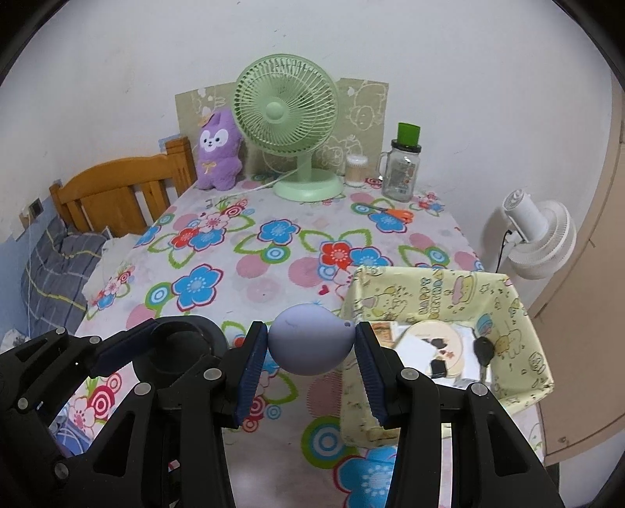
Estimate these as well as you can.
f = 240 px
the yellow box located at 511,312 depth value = 19 cm
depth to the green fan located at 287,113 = 36 cm
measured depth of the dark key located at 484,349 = 21 cm
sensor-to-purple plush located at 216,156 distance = 53 cm
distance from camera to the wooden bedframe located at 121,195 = 67 cm
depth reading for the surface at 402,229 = 44 cm
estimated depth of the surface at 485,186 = 60 cm
